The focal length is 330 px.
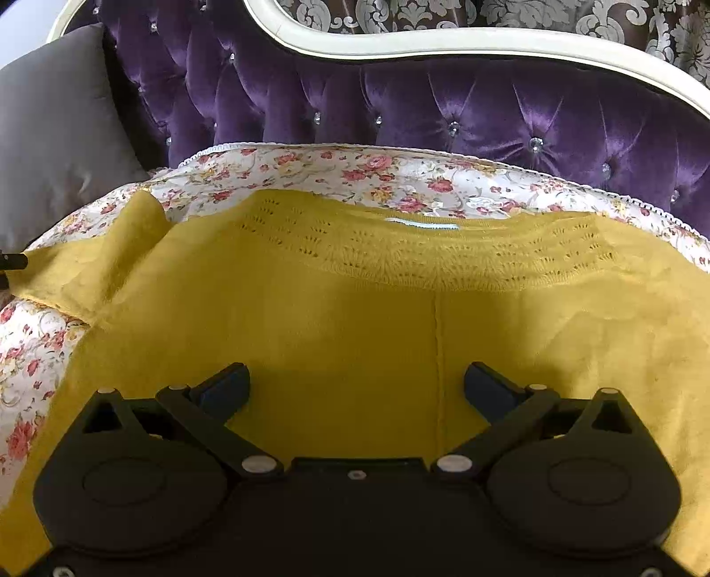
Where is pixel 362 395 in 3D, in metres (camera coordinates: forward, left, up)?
(0.130, -0.001, -0.042)

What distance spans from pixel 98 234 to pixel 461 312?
0.370 m

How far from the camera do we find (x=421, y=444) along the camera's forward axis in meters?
0.112

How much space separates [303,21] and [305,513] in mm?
554

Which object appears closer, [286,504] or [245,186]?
[286,504]

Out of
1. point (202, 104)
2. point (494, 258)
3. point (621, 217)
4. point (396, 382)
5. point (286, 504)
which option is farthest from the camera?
point (202, 104)

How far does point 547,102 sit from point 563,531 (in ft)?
1.188

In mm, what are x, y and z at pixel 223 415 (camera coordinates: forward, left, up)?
(100, 46, -41)

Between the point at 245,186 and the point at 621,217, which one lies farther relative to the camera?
the point at 245,186

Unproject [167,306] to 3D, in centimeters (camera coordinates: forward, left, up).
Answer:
(17.1, 11.3, -0.8)

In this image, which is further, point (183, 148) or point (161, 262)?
point (183, 148)

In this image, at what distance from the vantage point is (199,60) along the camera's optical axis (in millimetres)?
388

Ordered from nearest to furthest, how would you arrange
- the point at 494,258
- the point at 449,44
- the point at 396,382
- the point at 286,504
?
the point at 286,504 < the point at 396,382 < the point at 494,258 < the point at 449,44

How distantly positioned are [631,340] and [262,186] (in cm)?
34.0

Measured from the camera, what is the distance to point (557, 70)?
0.793 ft

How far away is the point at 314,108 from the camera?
15.68 inches

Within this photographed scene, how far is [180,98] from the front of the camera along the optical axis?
1.401 ft

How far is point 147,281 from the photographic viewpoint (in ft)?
0.625

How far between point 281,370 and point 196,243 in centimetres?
14.0

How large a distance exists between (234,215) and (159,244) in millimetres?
70

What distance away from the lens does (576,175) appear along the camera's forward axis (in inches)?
10.84

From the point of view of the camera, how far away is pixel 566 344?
0.139m

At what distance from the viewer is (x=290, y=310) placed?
0.166 meters
